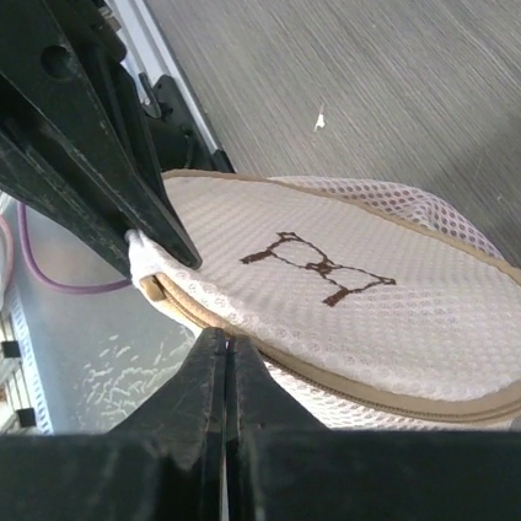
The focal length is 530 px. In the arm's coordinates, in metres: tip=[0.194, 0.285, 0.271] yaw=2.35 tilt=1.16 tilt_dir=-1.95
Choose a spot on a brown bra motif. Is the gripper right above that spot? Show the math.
Brown bra motif: pixel (322, 267)
Spot straight below the gripper: (510, 340)
Error right in the image ≈ -0.008 m
Error up in the image ≈ 0.028 m
Image right, in the arm's axes = (cos(yaw), sin(yaw)) = (cos(2.35), sin(2.35)) = (-0.703, 0.711)
Image up, in the arm's axes = (-sin(yaw), cos(yaw)) = (-0.711, -0.703)
Move = error right × image right + error up × image up = -0.008 × (-0.703, 0.711) + 0.028 × (-0.711, -0.703) = (-0.014, -0.025) m
Goal = tip + move = (0.194, 0.285) + (-0.014, -0.025) = (0.180, 0.260) m
Distance to move = √((-0.014)² + (-0.025)²) = 0.029 m
Lined up (within 0.02 m)? 0.029 ≥ 0.02, so no
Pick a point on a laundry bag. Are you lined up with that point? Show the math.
Laundry bag: pixel (402, 328)
Spot straight below the gripper: (510, 340)
Error right in the image ≈ 0.025 m, after correcting for the viewing angle (in raw pixels, the point is left of the landing spot)
Error up in the image ≈ 0.004 m
Image right, in the arm's axes = (cos(yaw), sin(yaw)) = (cos(2.35), sin(2.35)) = (-0.703, 0.711)
Image up, in the arm's axes = (-sin(yaw), cos(yaw)) = (-0.711, -0.703)
Move = error right × image right + error up × image up = 0.025 × (-0.703, 0.711) + 0.004 × (-0.711, -0.703) = (-0.020, 0.015) m
Goal = tip + move = (0.194, 0.285) + (-0.020, 0.015) = (0.174, 0.300) m
Distance to move = √((-0.020)² + 0.015²) = 0.025 m
Lined up (within 0.02 m)? 0.025 ≥ 0.02, so no
